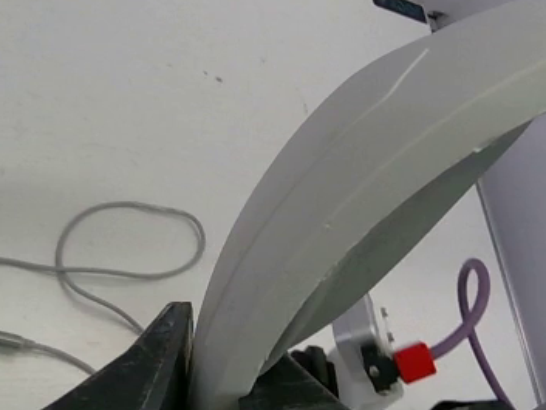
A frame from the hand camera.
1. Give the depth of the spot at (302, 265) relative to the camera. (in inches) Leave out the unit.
3.2
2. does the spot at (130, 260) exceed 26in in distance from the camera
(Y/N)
N
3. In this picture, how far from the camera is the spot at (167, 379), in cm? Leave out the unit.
9.5
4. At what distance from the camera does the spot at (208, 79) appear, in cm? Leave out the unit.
63.6
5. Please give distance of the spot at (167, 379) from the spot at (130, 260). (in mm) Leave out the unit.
425
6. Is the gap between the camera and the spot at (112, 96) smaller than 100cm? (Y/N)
Y
